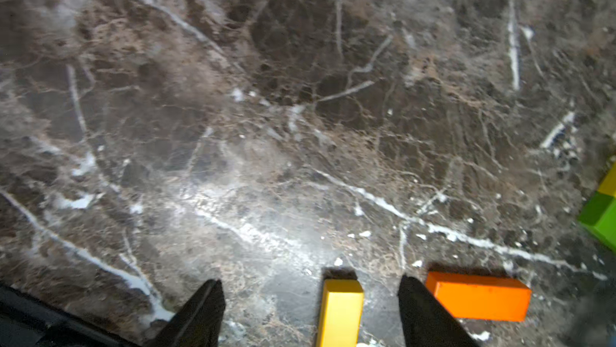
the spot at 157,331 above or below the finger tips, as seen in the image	Below
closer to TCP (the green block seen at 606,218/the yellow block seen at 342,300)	The yellow block
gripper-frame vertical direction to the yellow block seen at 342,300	Down
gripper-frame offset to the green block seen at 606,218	25.2 cm to the right / 6.2 cm down / 10.4 cm forward
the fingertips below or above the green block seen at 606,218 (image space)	Below
